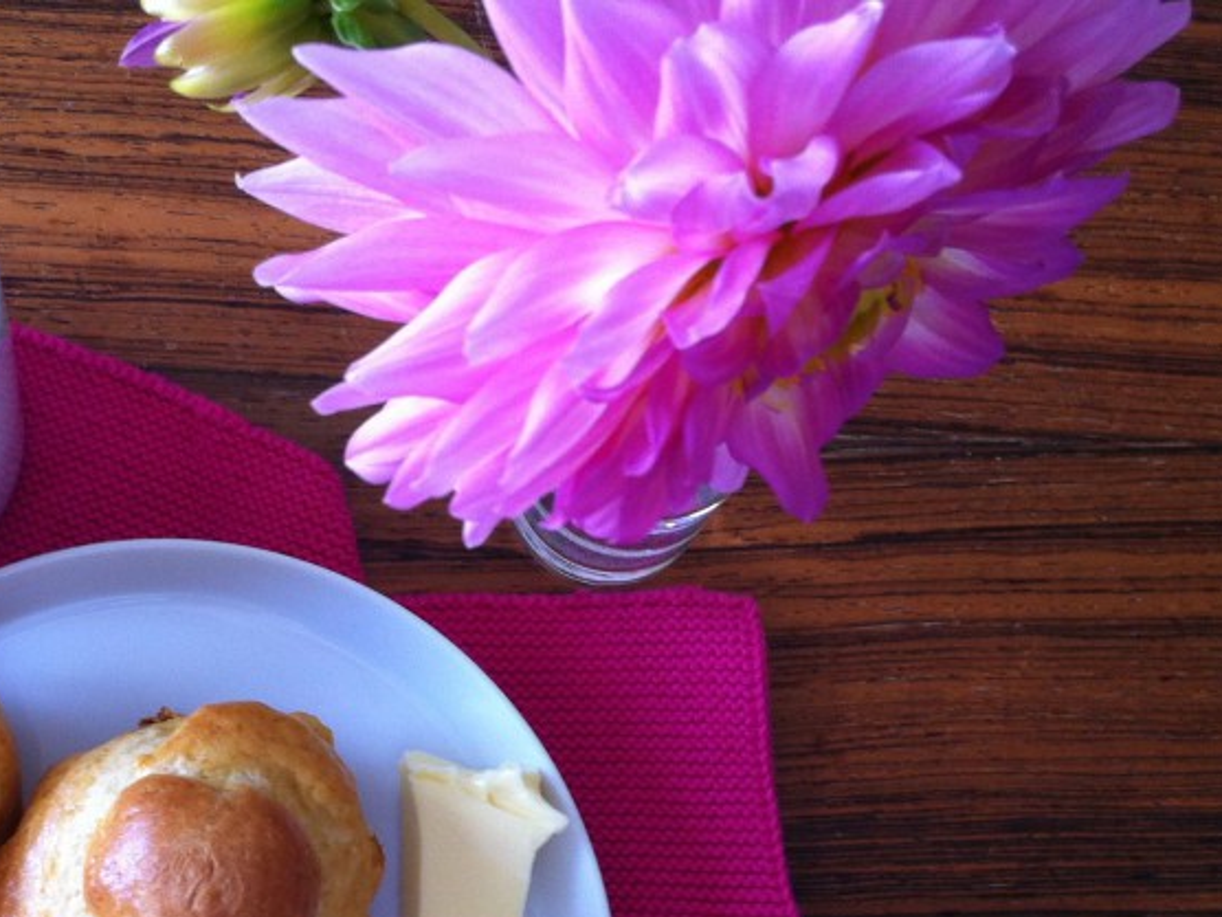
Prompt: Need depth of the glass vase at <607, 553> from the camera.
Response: 43.1cm.

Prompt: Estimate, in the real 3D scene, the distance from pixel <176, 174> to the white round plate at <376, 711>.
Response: 13.1cm

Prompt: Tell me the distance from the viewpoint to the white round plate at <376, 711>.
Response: 42.6cm.

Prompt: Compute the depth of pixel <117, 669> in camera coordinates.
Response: That's 42.4cm.

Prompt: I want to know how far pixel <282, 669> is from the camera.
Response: Roughly 42.6cm from the viewpoint.

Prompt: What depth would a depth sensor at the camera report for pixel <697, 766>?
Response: It's about 43.5cm away.

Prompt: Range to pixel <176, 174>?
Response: Maybe 44.6cm.

